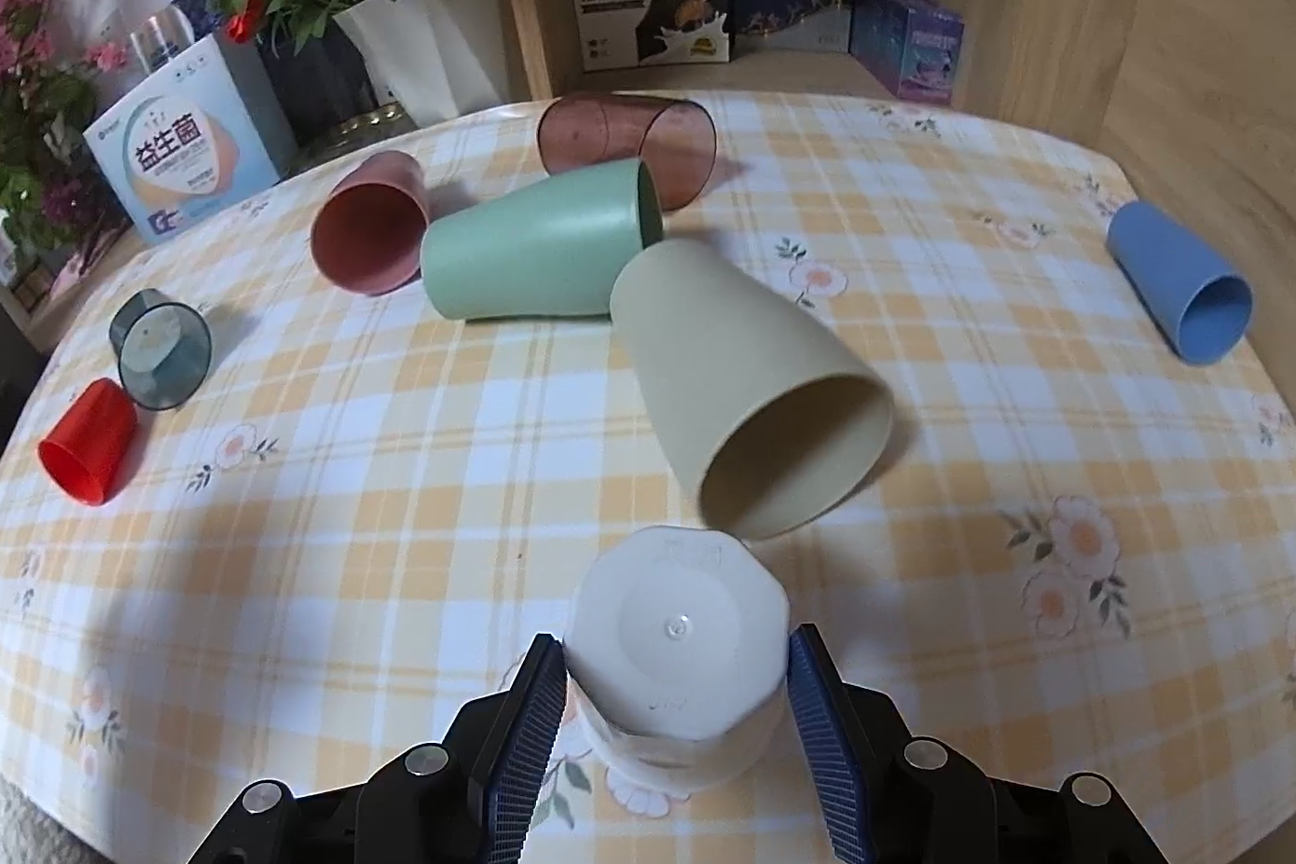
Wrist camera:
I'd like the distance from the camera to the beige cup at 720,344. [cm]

16.5 cm

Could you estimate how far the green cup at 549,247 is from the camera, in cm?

21.6 cm

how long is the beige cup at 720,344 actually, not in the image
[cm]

11.7 cm

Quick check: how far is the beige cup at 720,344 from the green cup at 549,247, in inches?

4.0 in

